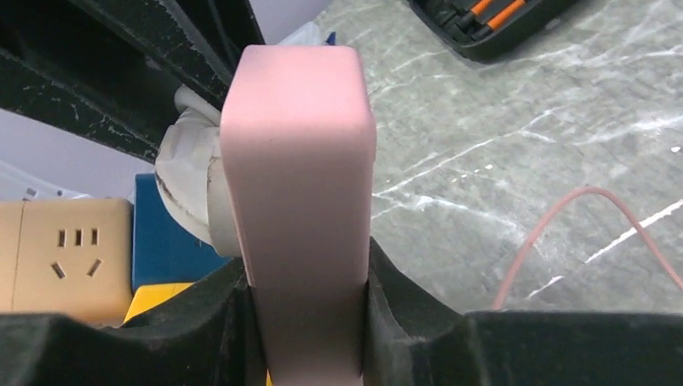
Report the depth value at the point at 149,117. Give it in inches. 4.5
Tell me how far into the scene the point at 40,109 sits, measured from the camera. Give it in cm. 10.5
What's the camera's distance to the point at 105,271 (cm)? 18.2
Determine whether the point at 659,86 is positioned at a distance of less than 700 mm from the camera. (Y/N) Y.
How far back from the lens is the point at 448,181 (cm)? 35.3
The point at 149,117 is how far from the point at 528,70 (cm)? 32.1
